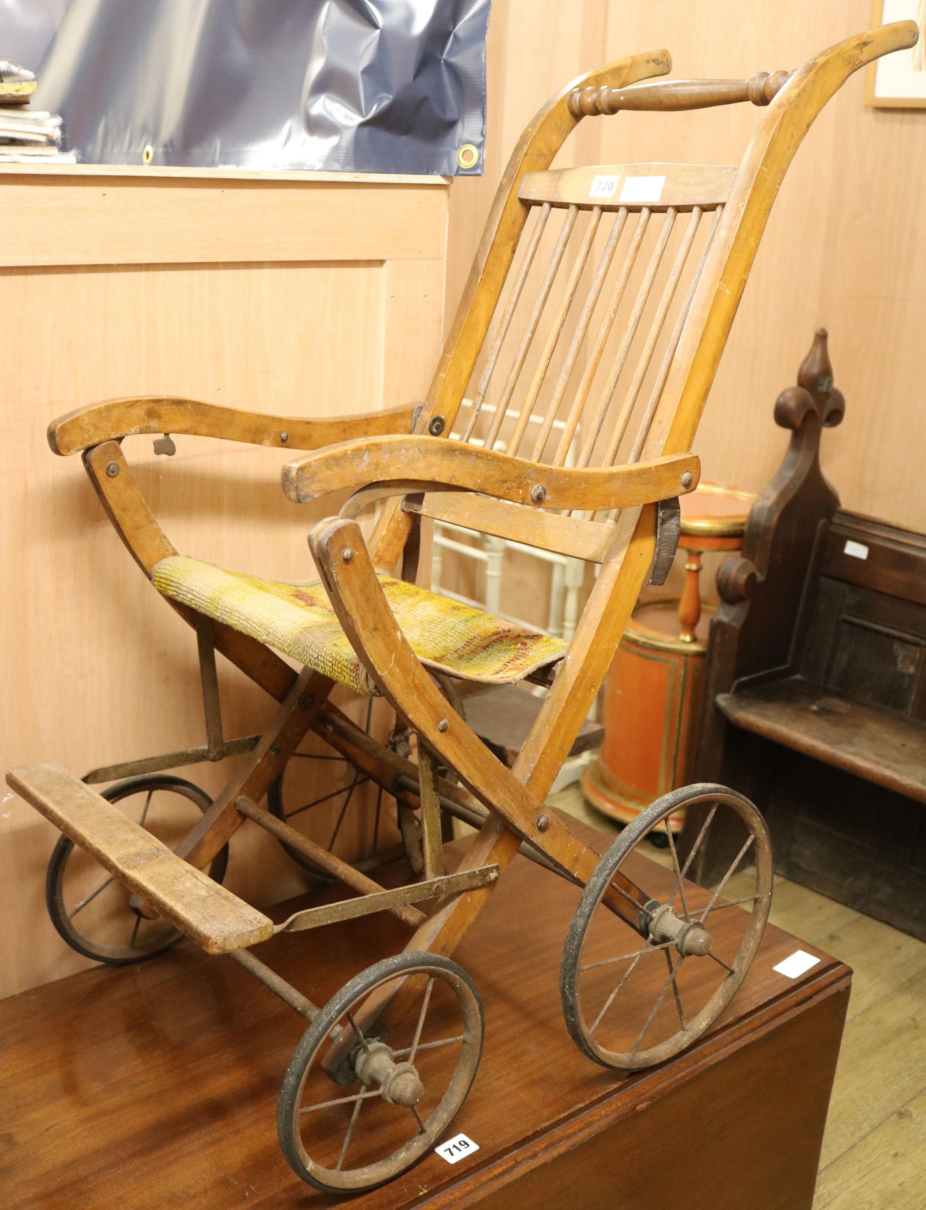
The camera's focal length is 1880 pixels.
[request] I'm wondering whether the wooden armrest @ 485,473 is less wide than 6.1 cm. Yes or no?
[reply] yes
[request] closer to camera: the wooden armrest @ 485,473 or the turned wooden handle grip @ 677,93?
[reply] the wooden armrest
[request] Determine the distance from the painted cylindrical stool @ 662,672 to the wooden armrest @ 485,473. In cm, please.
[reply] 134.4 cm
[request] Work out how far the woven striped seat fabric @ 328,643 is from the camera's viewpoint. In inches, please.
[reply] 71.7 in
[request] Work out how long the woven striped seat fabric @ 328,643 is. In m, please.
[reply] 0.422 m
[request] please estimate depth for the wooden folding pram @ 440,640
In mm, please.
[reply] 1938 mm
